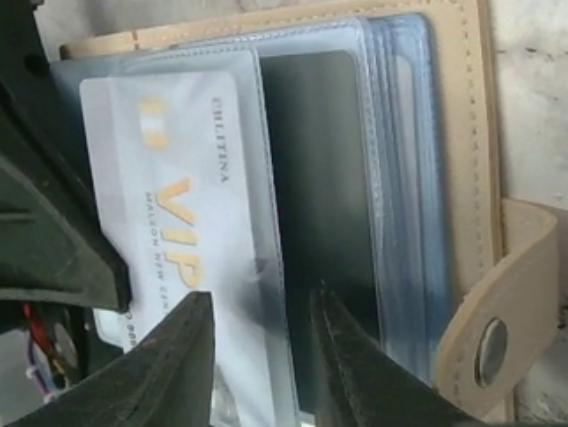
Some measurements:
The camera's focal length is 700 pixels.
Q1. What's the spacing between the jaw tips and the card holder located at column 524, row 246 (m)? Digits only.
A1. 0.059

